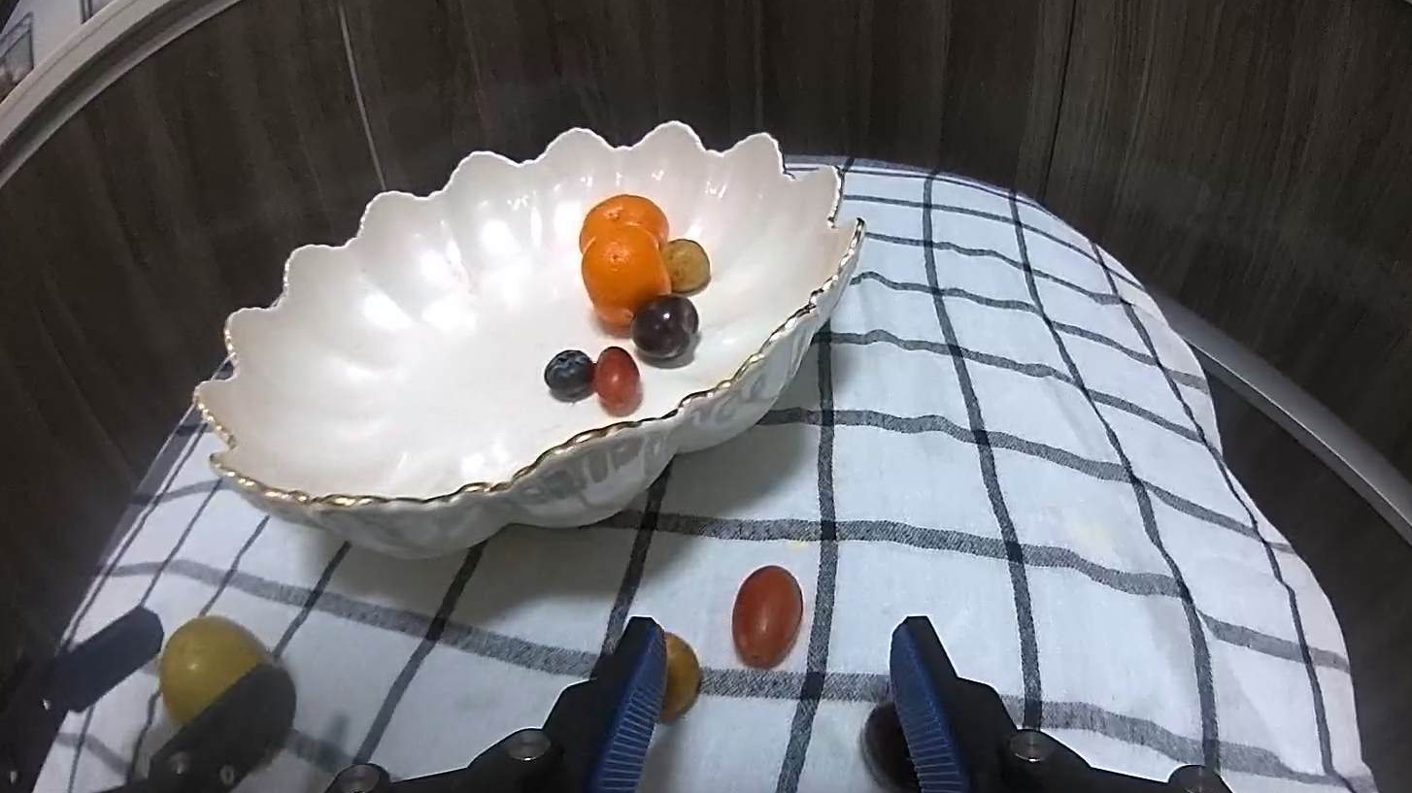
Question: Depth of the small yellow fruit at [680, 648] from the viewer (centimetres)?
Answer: Roughly 14.7 cm from the viewpoint.

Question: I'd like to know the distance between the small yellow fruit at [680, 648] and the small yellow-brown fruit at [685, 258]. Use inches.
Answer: Roughly 7.4 in in a straight line.

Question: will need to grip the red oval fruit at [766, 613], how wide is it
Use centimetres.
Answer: 1.9 cm wide.

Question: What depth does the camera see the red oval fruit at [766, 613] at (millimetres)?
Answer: The depth is 157 mm.

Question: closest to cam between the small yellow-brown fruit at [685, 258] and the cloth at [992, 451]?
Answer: Looks like the cloth.

